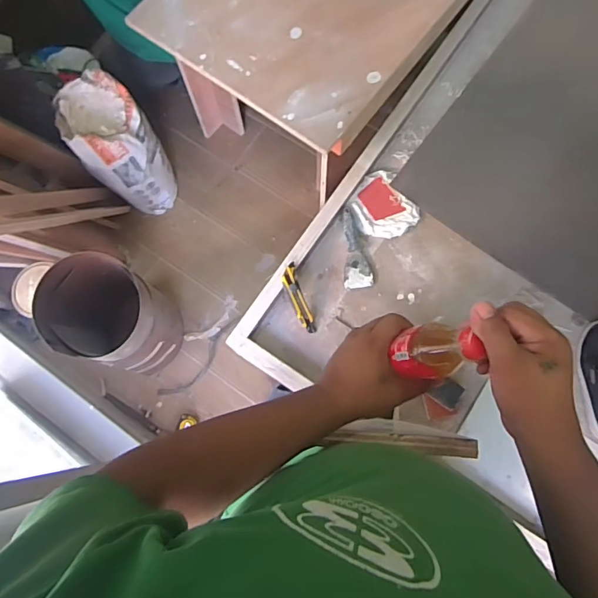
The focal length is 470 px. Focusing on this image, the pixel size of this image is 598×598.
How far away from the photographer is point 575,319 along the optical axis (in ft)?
3.622

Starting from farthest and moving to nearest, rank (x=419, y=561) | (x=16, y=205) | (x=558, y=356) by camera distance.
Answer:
(x=16, y=205)
(x=558, y=356)
(x=419, y=561)

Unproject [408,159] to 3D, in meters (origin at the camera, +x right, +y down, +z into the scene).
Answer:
(0.284, -0.361, 1.212)

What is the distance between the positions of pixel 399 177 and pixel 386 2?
0.419m

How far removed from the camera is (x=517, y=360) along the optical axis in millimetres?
381

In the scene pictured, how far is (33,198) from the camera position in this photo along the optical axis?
1.160 meters

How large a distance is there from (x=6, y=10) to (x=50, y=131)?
1.779 feet

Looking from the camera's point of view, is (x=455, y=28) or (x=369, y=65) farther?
(x=455, y=28)

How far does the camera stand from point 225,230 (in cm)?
158.6

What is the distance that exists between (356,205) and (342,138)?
0.176m

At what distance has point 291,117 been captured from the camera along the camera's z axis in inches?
41.61

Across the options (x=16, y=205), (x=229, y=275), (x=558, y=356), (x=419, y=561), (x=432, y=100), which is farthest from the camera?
(x=229, y=275)

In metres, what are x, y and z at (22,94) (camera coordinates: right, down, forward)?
(-0.659, -0.487, 1.116)

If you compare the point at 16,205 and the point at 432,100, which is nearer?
the point at 16,205

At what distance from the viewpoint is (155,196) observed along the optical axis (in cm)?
152.5

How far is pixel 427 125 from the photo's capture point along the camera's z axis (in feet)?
4.079

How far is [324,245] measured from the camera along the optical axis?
117.4cm

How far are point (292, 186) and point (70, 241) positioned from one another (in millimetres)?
743

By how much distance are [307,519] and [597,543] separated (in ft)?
0.820

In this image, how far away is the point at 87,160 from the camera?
1.281 meters

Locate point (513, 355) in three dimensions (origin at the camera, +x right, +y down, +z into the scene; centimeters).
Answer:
(17.6, 4.6, 38.3)

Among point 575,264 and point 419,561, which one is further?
point 575,264

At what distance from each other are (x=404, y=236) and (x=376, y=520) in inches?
37.36
